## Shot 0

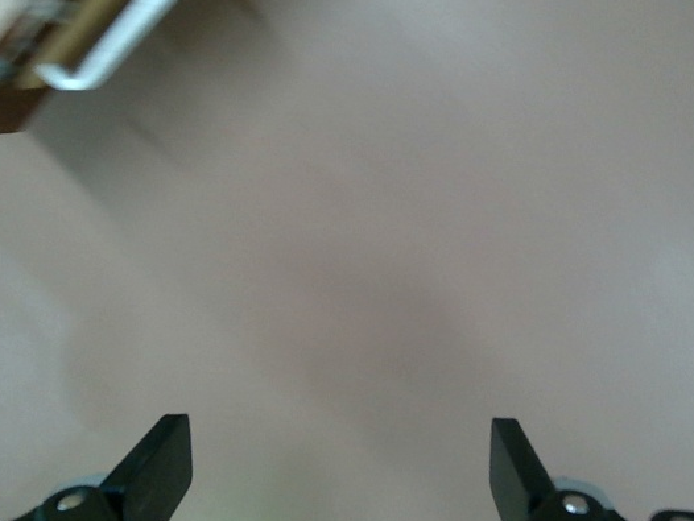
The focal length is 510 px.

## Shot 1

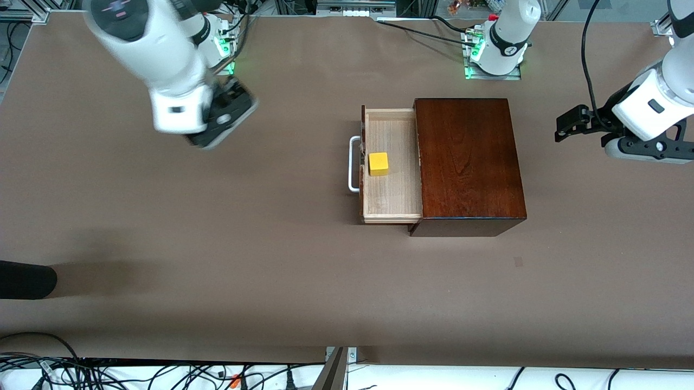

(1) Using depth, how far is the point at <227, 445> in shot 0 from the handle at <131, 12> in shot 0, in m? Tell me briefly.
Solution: Just about 0.469 metres.
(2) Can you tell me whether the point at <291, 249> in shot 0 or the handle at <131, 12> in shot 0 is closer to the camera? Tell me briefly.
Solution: The nearer one is the handle at <131, 12> in shot 0.
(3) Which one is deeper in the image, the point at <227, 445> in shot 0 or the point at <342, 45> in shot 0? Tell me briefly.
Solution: The point at <227, 445> in shot 0 is the more distant one.
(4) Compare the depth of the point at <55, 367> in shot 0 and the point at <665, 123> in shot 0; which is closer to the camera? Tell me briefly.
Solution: The point at <665, 123> in shot 0, it seems.
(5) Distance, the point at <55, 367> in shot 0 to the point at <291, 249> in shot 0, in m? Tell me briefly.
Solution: 0.332 metres
